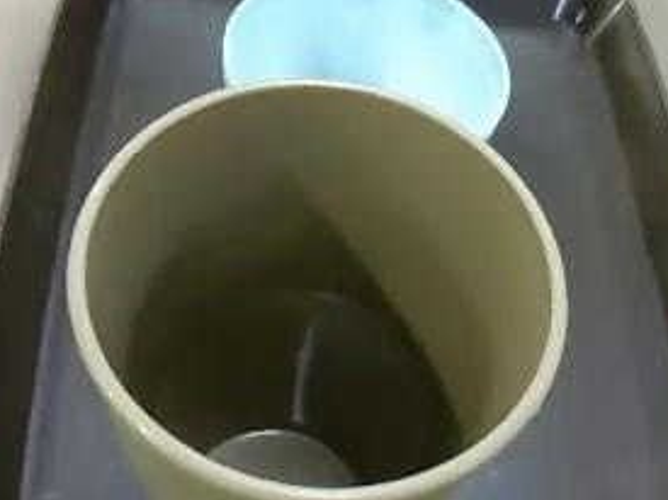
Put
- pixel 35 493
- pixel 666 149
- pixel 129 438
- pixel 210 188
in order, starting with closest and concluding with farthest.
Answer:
pixel 129 438 → pixel 210 188 → pixel 35 493 → pixel 666 149

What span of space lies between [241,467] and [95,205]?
0.156 meters

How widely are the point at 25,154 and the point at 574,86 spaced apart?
0.872ft

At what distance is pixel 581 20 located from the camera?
0.455 metres

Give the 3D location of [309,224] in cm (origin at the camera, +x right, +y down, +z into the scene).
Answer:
(-0.6, -0.6, 20.9)

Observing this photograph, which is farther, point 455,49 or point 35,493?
point 455,49

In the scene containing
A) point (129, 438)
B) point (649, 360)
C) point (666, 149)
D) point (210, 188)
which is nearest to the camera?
point (129, 438)

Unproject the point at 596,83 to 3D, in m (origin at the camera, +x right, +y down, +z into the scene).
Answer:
(0.134, -0.086, 0.434)

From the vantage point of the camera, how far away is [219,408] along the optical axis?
281 millimetres

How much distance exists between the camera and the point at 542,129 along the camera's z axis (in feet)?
1.337

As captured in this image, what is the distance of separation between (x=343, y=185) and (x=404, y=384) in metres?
0.072

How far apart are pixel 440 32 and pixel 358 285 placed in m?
0.166

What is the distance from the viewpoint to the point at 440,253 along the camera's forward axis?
19.5 centimetres

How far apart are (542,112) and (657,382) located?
0.146 metres

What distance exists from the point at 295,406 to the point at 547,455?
0.096 metres

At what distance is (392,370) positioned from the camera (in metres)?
0.246

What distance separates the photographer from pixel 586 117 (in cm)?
41.8

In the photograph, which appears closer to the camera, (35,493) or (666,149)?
(35,493)

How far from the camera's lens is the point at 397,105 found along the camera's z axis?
0.570ft

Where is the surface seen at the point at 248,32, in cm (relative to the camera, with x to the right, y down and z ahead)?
(-3.4, -8.5, 33.9)

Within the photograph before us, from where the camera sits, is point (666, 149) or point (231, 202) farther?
point (666, 149)

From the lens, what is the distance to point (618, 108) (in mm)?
421

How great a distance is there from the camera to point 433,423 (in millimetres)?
230
